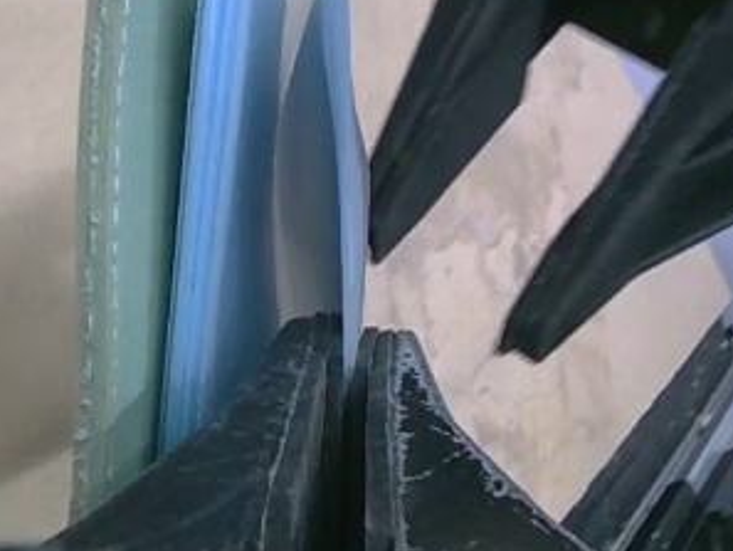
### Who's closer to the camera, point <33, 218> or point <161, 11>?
Point <161, 11> is closer.

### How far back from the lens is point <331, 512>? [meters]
0.089 m or so.

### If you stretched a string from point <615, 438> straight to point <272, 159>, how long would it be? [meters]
Around 0.401 m, point to point.

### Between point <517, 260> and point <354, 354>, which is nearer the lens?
Point <354, 354>, it seems.

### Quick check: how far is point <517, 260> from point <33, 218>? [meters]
0.257 m or so.

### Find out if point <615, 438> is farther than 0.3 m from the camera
yes

